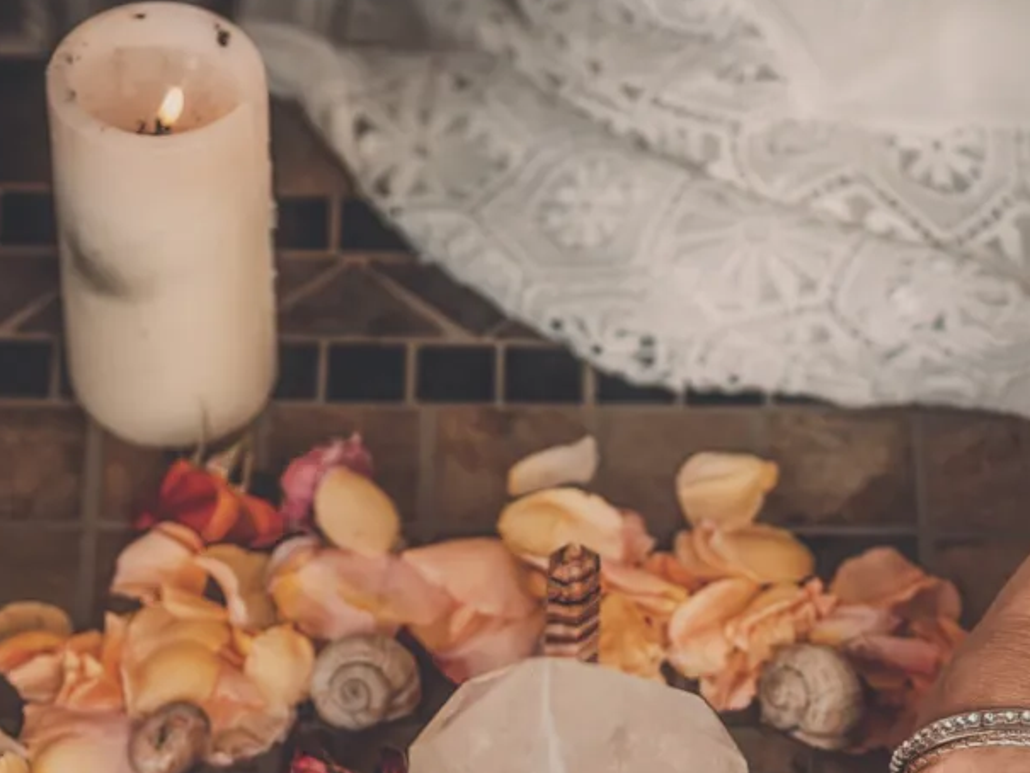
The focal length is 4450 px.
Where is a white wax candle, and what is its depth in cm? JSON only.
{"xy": [162, 220], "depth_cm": 136.3}
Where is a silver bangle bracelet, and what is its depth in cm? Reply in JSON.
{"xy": [1025, 739], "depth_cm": 129.1}
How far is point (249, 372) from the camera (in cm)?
143.1
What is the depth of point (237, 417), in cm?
143.9
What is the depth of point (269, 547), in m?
1.405
